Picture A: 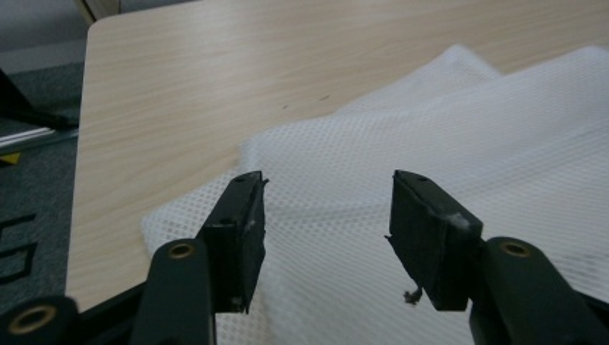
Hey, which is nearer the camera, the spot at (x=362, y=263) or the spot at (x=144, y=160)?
The spot at (x=362, y=263)
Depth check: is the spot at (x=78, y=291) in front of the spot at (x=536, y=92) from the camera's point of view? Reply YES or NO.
YES
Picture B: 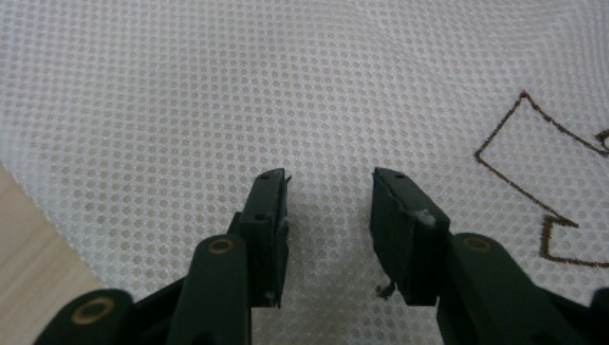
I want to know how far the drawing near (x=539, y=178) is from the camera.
13.6cm
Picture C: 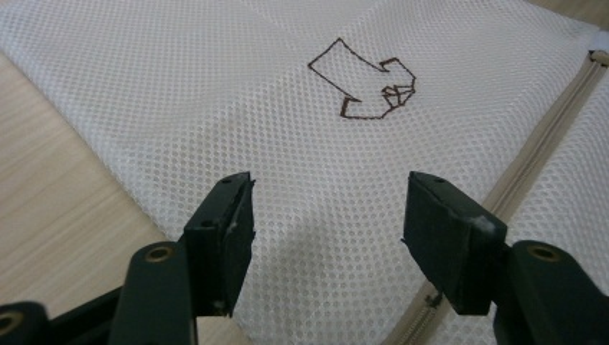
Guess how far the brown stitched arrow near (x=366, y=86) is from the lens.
19.5cm
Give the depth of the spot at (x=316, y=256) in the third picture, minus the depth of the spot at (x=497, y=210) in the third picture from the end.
-5.9cm
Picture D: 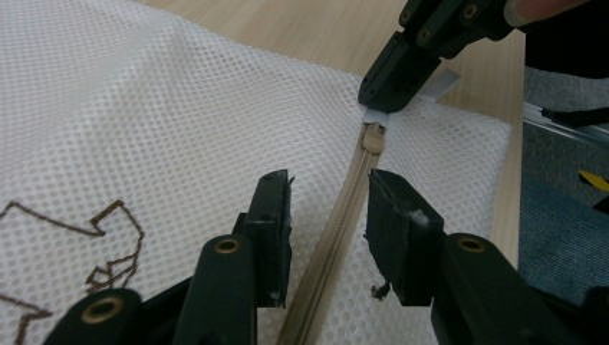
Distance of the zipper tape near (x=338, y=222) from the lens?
14.5cm
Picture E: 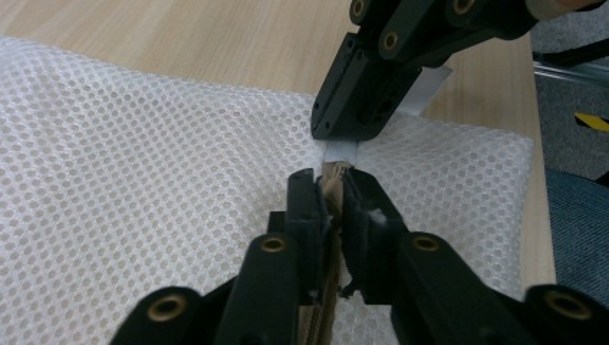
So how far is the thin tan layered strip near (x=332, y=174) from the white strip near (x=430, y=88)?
6.1cm
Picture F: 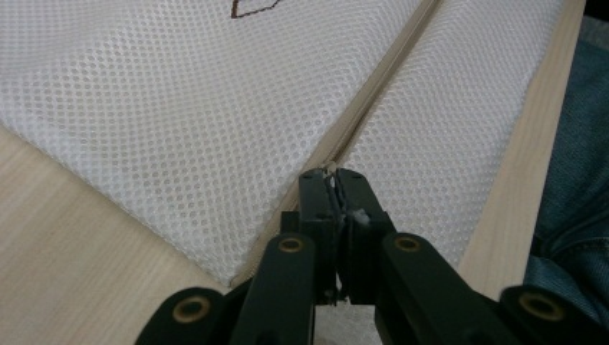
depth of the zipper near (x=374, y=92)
16.7cm
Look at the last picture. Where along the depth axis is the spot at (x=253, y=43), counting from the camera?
17.8cm
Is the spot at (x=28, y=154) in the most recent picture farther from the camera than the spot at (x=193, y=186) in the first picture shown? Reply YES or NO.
NO
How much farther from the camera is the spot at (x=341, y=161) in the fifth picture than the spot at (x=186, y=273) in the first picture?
5.8cm
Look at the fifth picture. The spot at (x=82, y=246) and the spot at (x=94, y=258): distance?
0.6cm
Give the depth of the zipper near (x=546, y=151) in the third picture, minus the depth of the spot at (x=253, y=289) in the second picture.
9.5cm
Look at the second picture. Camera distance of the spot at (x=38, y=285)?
11.7cm
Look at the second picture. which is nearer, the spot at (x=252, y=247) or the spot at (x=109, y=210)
The spot at (x=252, y=247)
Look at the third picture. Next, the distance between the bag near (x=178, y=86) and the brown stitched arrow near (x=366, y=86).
11.6cm
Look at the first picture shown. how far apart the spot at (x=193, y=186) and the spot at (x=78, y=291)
8.5cm
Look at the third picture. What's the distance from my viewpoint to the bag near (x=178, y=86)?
18.9cm
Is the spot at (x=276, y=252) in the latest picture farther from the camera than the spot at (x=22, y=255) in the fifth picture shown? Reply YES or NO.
NO
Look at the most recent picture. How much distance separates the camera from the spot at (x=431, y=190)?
13.2cm
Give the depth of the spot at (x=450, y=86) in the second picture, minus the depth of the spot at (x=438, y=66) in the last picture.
-2.7cm
